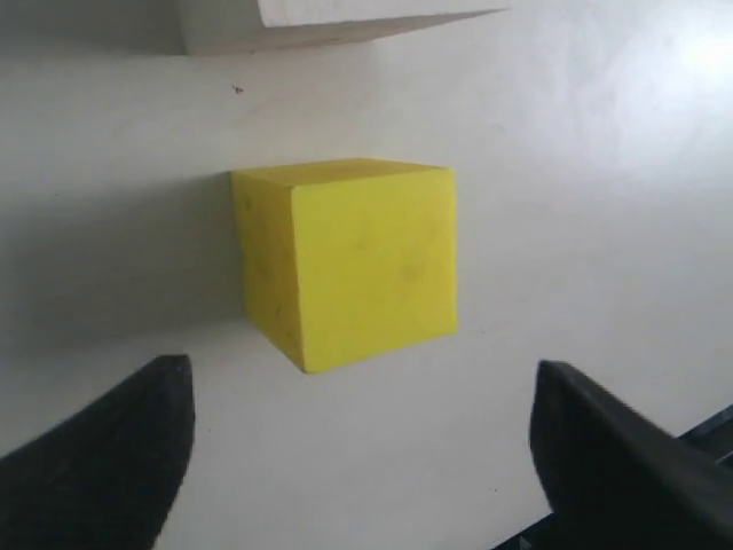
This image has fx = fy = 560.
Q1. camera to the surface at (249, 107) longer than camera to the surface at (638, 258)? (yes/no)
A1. No

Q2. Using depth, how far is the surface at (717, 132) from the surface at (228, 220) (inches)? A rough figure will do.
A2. 13 inches

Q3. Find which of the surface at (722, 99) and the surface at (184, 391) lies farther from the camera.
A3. The surface at (722, 99)

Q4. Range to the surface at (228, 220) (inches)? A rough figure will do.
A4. 9 inches

